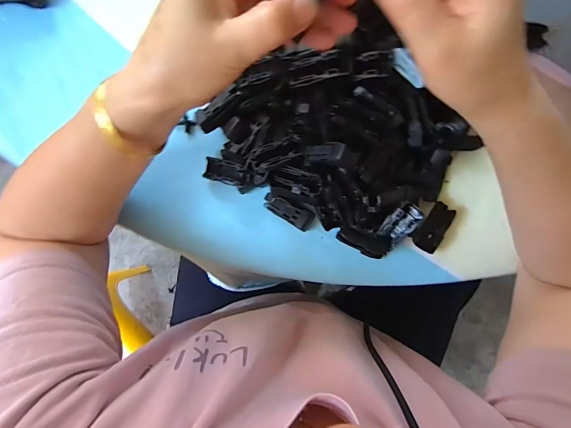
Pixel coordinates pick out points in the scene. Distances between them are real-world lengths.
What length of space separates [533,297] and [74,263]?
36.5 cm

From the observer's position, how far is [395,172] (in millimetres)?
292

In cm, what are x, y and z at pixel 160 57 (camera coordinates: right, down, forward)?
(-6.3, -8.0, 17.9)

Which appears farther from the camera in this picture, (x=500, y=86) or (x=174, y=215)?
(x=174, y=215)

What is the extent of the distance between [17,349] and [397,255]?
28.8 cm

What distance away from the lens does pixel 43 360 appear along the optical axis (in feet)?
0.665

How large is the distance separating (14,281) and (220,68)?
0.672ft

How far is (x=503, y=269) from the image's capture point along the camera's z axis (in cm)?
32.1

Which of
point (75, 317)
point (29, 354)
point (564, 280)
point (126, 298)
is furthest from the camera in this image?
point (126, 298)

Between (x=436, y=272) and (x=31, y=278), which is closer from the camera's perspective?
(x=31, y=278)

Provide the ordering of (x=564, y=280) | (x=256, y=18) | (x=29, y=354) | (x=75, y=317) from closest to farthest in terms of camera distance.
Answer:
(x=256, y=18) < (x=29, y=354) < (x=75, y=317) < (x=564, y=280)

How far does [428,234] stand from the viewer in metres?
0.329

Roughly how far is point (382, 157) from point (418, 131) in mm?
34

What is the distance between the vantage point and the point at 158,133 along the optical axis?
233 mm

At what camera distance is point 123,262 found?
1174 millimetres

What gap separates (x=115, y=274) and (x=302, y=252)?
2.257 feet

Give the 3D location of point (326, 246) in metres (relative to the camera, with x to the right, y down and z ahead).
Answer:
(0.039, 0.030, 0.331)

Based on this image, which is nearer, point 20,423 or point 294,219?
point 20,423

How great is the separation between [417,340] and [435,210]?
0.380 meters

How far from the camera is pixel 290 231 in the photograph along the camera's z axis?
0.333 m

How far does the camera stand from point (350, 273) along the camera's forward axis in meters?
0.328

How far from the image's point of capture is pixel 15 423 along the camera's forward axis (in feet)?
0.572

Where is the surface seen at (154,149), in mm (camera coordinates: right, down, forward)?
(-92, -45, 248)
